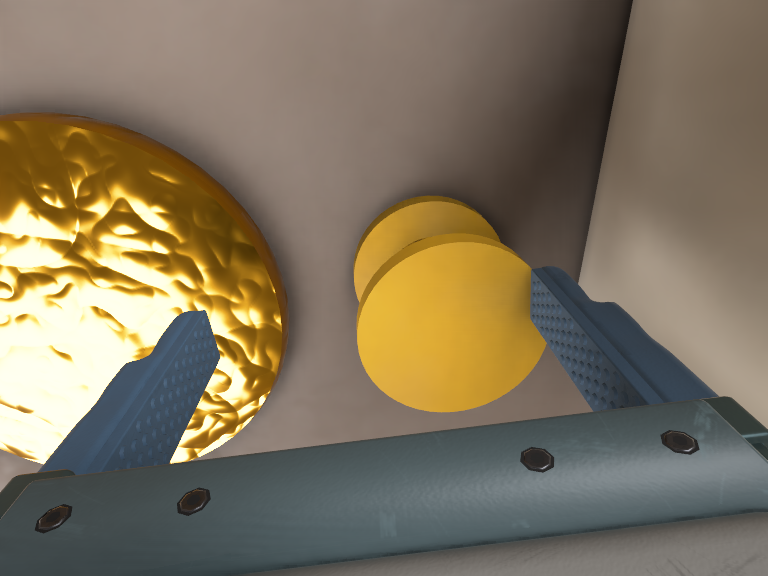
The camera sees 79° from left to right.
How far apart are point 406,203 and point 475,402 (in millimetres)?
88

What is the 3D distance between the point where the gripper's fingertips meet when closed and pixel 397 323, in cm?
1.0

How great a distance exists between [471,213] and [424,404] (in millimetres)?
83

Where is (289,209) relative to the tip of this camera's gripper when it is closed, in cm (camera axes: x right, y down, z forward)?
(-3.7, -4.4, 4.3)

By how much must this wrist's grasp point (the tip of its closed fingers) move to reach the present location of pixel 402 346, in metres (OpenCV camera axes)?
(0.011, 0.012, 0.004)

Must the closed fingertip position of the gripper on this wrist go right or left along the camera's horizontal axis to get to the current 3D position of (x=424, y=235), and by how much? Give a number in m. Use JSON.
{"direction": "right", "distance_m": 0.021}

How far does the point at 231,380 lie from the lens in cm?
22.6

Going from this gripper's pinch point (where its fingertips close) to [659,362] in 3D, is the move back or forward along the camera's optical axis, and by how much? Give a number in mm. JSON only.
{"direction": "back", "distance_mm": 59}

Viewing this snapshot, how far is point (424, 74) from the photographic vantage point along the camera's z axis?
0.19m

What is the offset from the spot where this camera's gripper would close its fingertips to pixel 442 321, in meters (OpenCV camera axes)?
(0.025, 0.003, 0.001)

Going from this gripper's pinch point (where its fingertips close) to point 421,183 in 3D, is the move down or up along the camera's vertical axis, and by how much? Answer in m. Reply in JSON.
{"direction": "up", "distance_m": 0.055}

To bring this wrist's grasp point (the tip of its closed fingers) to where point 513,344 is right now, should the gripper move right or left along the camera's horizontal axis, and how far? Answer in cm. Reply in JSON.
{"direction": "right", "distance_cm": 5.2}

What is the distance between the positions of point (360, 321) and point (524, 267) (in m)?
0.06

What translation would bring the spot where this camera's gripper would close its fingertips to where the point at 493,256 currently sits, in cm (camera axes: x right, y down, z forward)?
(4.1, -2.0, -0.8)

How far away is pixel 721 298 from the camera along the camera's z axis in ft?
0.45

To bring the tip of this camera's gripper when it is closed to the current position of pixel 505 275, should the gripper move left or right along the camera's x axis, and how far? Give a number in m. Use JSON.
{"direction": "right", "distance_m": 0.046}

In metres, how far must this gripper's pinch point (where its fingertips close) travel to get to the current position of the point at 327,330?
0.07

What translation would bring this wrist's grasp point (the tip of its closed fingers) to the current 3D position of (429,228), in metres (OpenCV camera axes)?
(0.024, -0.034, 0.035)

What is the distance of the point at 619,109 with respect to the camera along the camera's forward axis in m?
0.19

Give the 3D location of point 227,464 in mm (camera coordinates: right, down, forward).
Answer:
(-25, 28, 74)
